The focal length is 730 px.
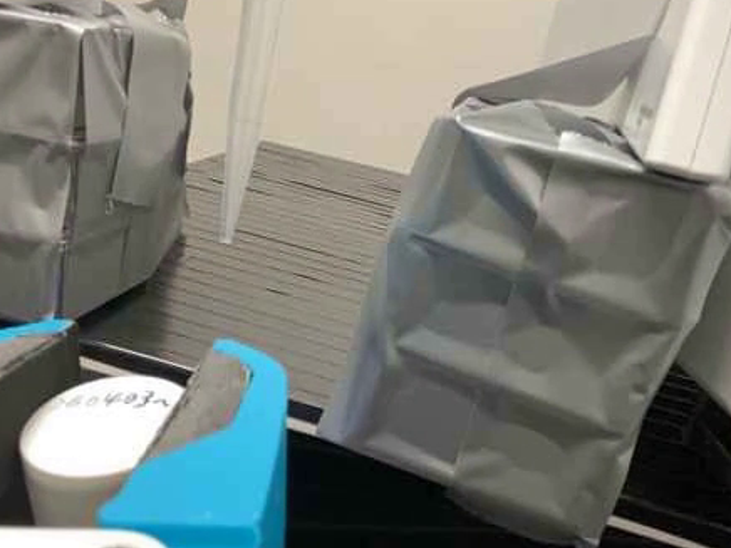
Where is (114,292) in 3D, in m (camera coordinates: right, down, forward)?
(-0.104, 0.008, 0.302)

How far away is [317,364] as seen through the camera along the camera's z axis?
0.295 meters

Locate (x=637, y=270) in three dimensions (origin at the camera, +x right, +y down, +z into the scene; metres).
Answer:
(0.072, -0.001, 0.197)

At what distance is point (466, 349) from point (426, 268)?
2.7cm

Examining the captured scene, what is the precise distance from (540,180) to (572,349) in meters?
0.049

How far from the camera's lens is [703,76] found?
0.587 feet

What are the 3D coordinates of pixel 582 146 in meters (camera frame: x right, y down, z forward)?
(0.056, -0.033, 0.194)

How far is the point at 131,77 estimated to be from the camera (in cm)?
27.8

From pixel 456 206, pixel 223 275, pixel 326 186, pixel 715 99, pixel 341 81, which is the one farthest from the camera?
pixel 341 81

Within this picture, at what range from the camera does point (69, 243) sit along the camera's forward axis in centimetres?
26.2

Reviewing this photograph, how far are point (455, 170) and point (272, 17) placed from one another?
67 mm

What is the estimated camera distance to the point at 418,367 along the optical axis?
22.0cm

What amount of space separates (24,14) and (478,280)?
0.568 feet

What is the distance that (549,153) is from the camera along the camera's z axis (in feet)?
0.636

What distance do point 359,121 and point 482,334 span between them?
54.4 cm

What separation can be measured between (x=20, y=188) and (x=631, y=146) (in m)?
0.200

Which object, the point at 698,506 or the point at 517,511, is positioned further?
the point at 698,506

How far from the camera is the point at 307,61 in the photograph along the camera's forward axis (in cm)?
72.7

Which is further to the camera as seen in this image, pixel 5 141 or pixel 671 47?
pixel 5 141

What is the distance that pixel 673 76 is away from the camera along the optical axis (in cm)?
18.2

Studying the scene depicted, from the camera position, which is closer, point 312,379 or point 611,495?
point 611,495

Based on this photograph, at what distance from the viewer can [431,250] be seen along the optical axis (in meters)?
0.208

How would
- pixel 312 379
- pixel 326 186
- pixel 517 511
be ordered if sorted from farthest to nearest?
pixel 326 186 > pixel 312 379 > pixel 517 511
